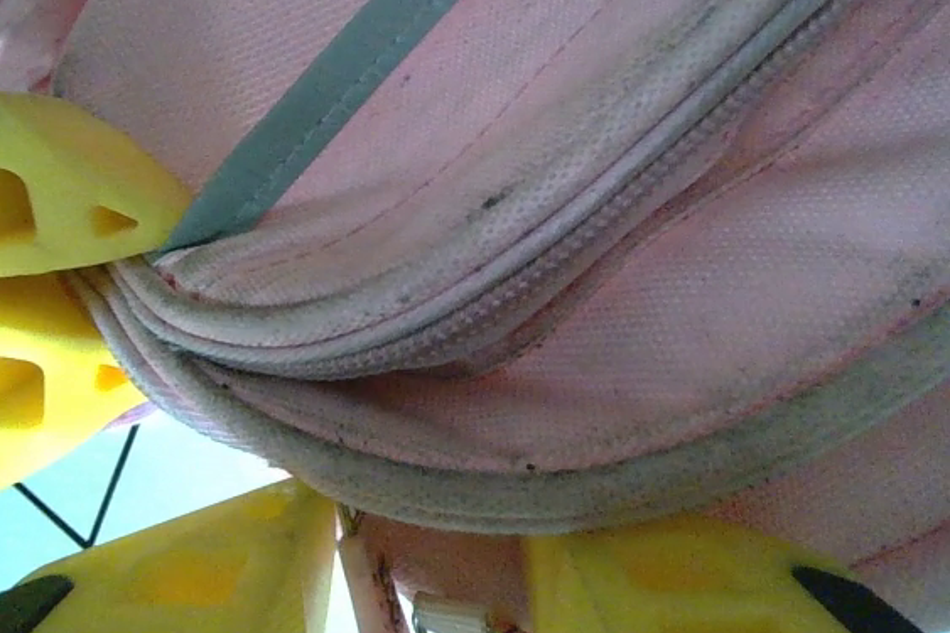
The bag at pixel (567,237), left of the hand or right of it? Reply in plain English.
My answer: right.
